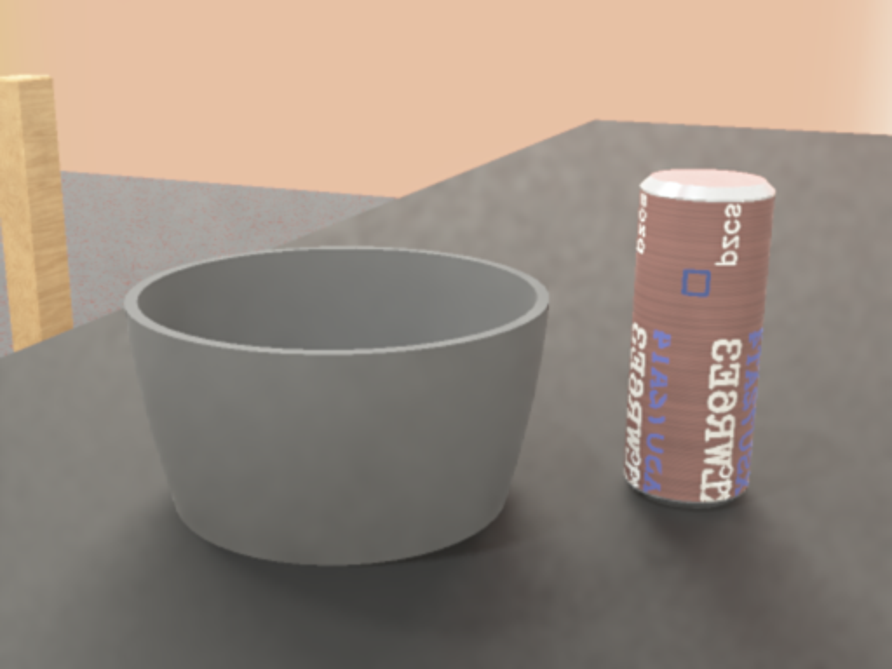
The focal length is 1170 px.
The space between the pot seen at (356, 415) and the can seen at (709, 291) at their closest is 36 mm.
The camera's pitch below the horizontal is 17 degrees.
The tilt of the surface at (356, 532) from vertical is 13 degrees.
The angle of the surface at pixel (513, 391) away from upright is 8 degrees.
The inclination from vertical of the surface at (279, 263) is 3 degrees.
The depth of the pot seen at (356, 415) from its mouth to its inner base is 84 mm.
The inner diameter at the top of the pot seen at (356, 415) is 161 mm.
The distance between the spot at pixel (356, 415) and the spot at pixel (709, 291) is 149 mm.
